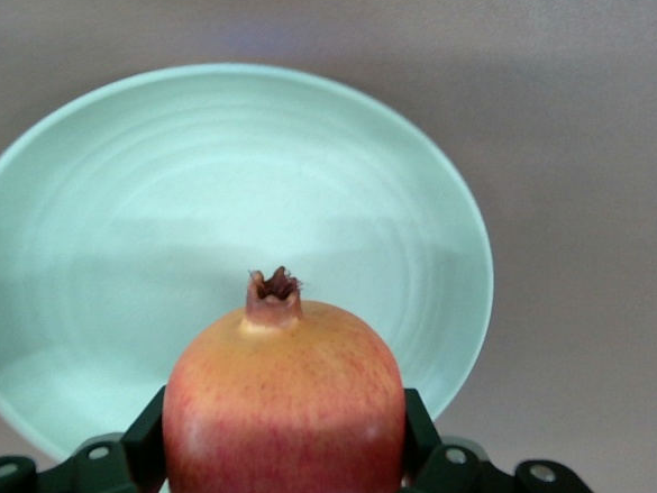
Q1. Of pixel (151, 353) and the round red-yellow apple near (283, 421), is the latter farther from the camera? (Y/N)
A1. N

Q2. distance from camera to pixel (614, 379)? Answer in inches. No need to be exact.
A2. 10 inches

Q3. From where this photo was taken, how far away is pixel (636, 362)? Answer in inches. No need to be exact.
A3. 10 inches

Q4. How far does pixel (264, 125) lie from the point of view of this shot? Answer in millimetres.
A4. 169 millimetres

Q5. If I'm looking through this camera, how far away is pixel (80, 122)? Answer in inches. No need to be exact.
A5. 6 inches

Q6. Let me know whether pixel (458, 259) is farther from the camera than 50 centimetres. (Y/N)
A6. N

